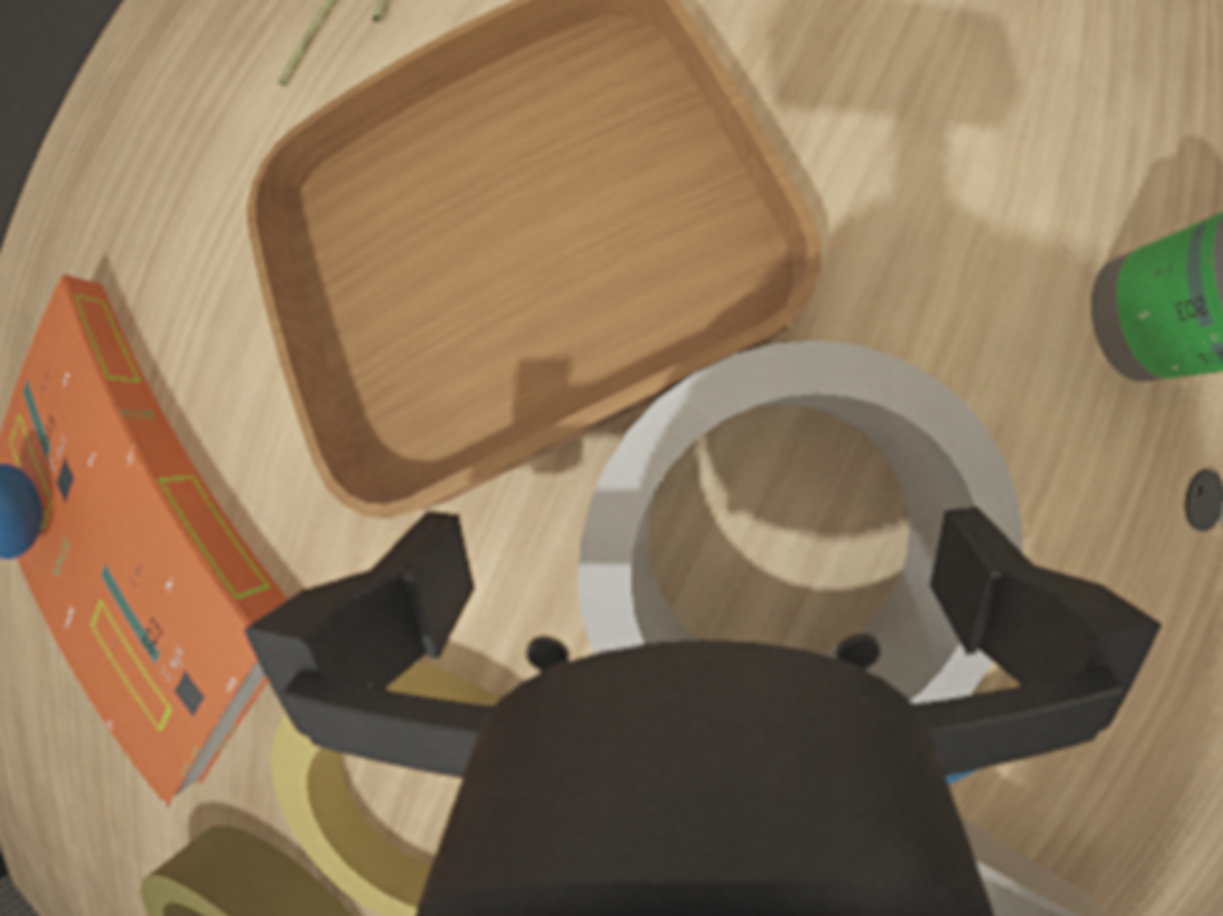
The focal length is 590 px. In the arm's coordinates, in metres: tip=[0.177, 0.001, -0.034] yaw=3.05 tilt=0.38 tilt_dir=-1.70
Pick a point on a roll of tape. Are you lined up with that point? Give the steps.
Roll of tape: at (924, 477)
Spot straight below the gripper: (699, 521)
Gap right in the image ≈ 0.057 m
Gap up in the image ≈ 0.013 m
Image right, in the arm's axes = (cos(yaw), sin(yaw)) = (cos(3.05), sin(3.05)) = (-0.996, 0.091)
Image up, in the arm's axes = (-sin(yaw), cos(yaw)) = (-0.091, -0.996)
Move = gap right × image right + gap up × image up = 0.057 × (-0.996, 0.091) + 0.013 × (-0.091, -0.996) = (-0.058, -0.008) m
Target = tip + move = (0.177, 0.001) + (-0.058, -0.008) = (0.119, -0.007) m
Length of the move = √((-0.058)² + (-0.008)²) = 0.059 m
Lined up (within 0.02 m)? 0.059 ≥ 0.02, so no
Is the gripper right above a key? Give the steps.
Key: at (1211, 507)
Spot straight below the gripper: (699, 521)
Gap right in the image ≈ 0.195 m
Gap up in the image ≈ -0.008 m (measured parallel to the ground, though from here the point appears above the landing spot)
Image right, in the arm's axes = (cos(yaw), sin(yaw)) = (cos(3.05), sin(3.05)) = (-0.996, 0.091)
Image up, in the arm's axes = (-sin(yaw), cos(yaw)) = (-0.091, -0.996)
Move = gap right × image right + gap up × image up = 0.195 × (-0.996, 0.091) + (-0.008) × (-0.091, -0.996) = (-0.193, 0.026) m
Target = tip + move = (0.177, 0.001) + (-0.193, 0.026) = (-0.016, 0.027) m
Length of the move = √((-0.193)² + 0.026²) = 0.195 m
Lined up (within 0.02 m)? 0.195 ≥ 0.02, so no
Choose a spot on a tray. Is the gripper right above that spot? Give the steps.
Tray: at (519, 240)
Spot straight below the gripper: (699, 521)
Gap right in the image ≈ -0.052 m
Gap up in the image ≈ 0.081 m
Image right, in the arm's axes = (cos(yaw), sin(yaw)) = (cos(3.05), sin(3.05)) = (-0.996, 0.091)
Image up, in the arm's axes = (-sin(yaw), cos(yaw)) = (-0.091, -0.996)
Move = gap right × image right + gap up × image up = -0.052 × (-0.996, 0.091) + 0.081 × (-0.091, -0.996) = (0.044, -0.085) m
Target = tip + move = (0.177, 0.001) + (0.044, -0.085) = (0.221, -0.084) m
Length of the move = √(0.044² + (-0.085)²) = 0.096 m
Lined up (within 0.02 m)? 0.096 ≥ 0.02, so no
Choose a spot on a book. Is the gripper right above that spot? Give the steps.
Book: at (130, 548)
Spot straight below the gripper: (699, 521)
Gap right in the image ≈ -0.201 m
Gap up in the image ≈ -0.018 m
Image right, in the arm's axes = (cos(yaw), sin(yaw)) = (cos(3.05), sin(3.05)) = (-0.996, 0.091)
Image up, in the arm's axes = (-sin(yaw), cos(yaw)) = (-0.091, -0.996)
Move = gap right × image right + gap up × image up = -0.201 × (-0.996, 0.091) + (-0.018) × (-0.091, -0.996) = (0.202, 0.000) m
Target = tip + move = (0.177, 0.001) + (0.202, 0.000) = (0.379, 0.001) m
Length of the move = √(0.202² + 0.000²) = 0.202 m
Lined up (within 0.02 m)? 0.202 ≥ 0.02, so no
